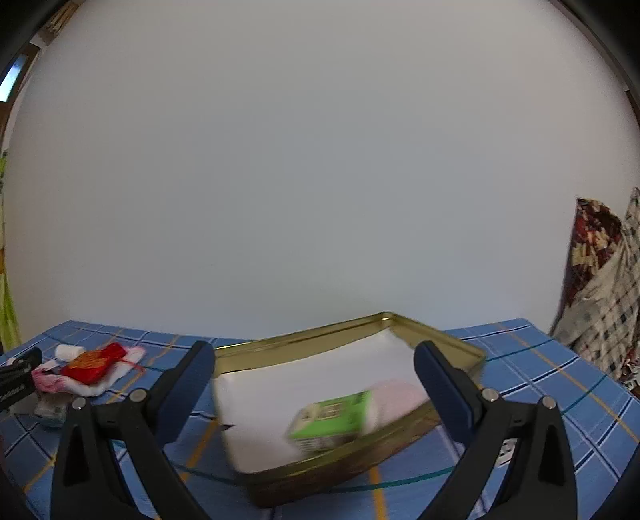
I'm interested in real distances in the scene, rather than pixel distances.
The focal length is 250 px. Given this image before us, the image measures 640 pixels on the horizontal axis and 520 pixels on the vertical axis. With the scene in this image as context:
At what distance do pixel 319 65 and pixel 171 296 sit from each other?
0.514m

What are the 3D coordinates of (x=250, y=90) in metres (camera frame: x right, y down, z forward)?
(-0.109, -0.321, 0.329)

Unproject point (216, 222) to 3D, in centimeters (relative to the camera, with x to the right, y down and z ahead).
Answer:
(-16.6, -8.9, 39.0)

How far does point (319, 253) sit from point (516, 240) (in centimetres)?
41.4

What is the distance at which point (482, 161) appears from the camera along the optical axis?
341 millimetres

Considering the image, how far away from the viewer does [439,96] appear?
1.023ft

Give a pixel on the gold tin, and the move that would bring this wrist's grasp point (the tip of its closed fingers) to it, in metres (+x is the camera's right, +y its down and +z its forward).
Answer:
(347, 328), offset (0.052, 0.047, 0.243)

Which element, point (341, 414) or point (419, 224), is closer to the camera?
point (341, 414)

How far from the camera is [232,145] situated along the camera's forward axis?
14.10 inches

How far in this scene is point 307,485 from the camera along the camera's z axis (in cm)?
12.9

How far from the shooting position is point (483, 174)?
347 millimetres

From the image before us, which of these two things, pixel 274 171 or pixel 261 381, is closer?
pixel 261 381

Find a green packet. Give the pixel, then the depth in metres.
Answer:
(331, 416), 0.181 metres

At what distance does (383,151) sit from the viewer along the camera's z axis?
1.153 ft

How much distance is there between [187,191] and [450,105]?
507mm

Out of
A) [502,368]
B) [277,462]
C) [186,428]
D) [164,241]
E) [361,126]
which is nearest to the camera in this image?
[277,462]

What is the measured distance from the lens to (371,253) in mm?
395

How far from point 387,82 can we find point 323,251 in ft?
1.070

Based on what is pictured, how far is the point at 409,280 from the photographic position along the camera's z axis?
40.3cm
